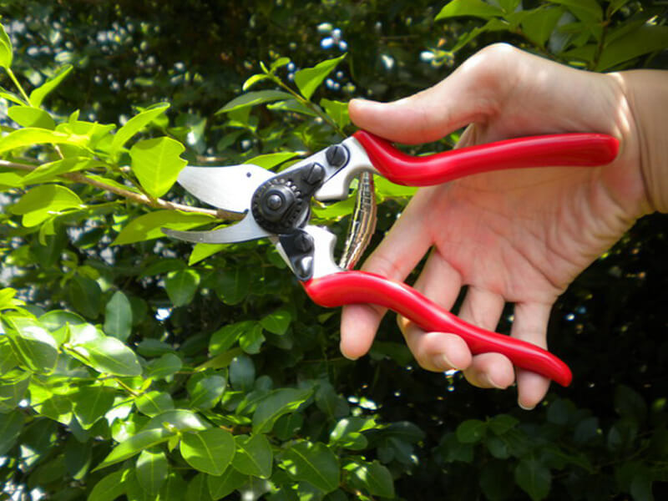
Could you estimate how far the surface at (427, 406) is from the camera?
686 mm
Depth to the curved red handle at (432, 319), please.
487 mm
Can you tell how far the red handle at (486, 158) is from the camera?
483 mm
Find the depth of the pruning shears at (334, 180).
498 mm
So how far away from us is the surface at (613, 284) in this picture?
693 mm
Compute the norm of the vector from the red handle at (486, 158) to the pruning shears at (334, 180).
72 mm
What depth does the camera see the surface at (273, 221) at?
492 mm
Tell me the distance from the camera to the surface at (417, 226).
539 mm
